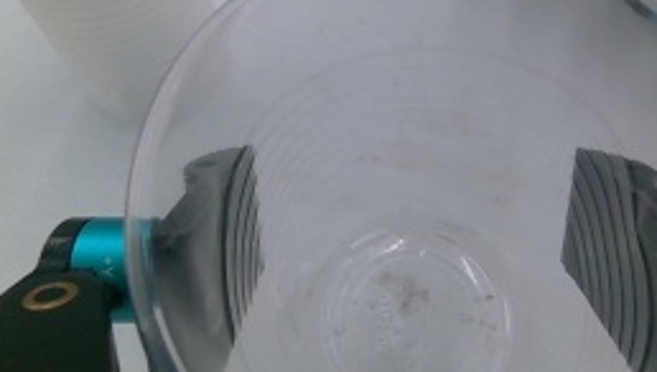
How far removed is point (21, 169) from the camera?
258 mm

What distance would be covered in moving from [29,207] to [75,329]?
0.206 m

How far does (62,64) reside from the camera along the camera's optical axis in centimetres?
29.1

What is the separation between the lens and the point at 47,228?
0.241 meters

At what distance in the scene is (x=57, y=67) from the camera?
0.290 m

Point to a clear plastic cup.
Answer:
(423,296)

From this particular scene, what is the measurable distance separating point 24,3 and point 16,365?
192mm

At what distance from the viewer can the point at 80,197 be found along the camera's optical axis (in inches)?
9.77

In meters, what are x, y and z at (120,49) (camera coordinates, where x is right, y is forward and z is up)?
(-0.082, 0.222, 0.054)

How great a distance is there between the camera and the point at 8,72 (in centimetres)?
29.1

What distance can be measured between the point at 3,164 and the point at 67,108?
0.038 metres

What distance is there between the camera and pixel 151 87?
241mm

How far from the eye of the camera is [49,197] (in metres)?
0.249

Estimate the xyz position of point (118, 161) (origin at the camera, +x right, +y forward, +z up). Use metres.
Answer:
(-0.095, 0.257, 0.011)
